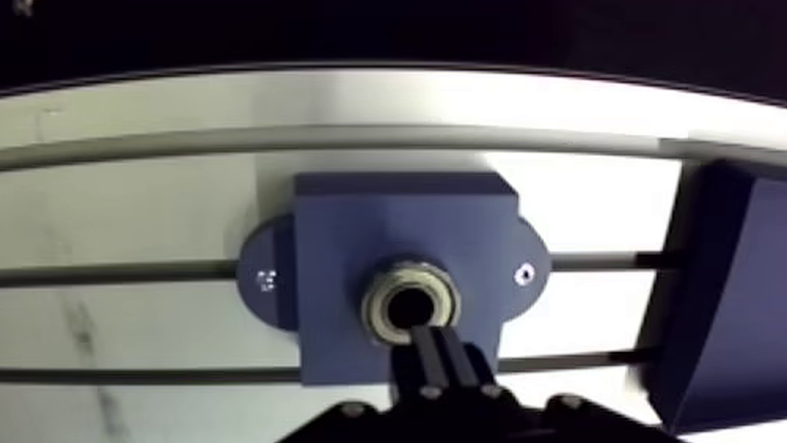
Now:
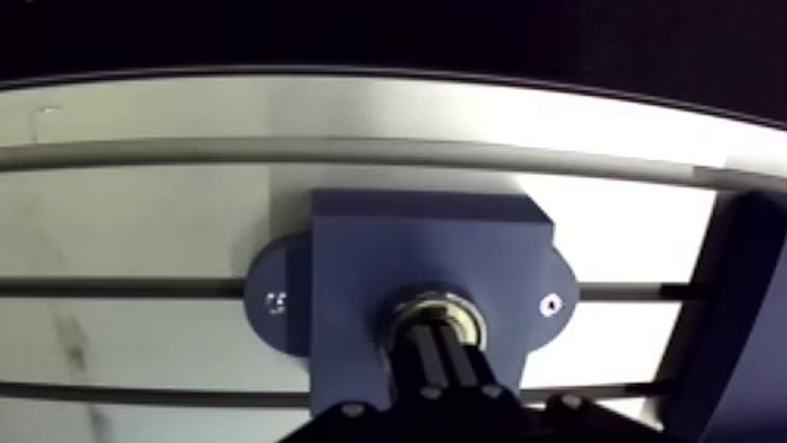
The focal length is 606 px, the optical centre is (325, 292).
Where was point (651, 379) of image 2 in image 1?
[632, 347]
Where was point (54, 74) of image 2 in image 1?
[54, 79]
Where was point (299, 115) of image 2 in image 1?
[280, 107]
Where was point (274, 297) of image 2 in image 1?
[264, 276]
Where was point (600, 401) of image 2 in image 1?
[584, 368]
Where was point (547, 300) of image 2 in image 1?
[521, 270]
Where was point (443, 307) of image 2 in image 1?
[419, 275]
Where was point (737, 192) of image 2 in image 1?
[703, 162]
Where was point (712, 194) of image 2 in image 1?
[678, 164]
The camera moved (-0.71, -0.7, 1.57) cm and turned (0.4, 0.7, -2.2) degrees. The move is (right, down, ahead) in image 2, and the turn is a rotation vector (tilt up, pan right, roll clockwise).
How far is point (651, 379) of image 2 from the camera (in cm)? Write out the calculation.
Match in image 1: (632, 347)
Lens distortion: too large to triangulate
Depth by eye ≈ 23.8 cm
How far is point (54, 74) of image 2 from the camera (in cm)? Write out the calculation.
Match in image 1: (54, 79)
Lens distortion: too large to triangulate
Depth by eye ≈ 17.3 cm
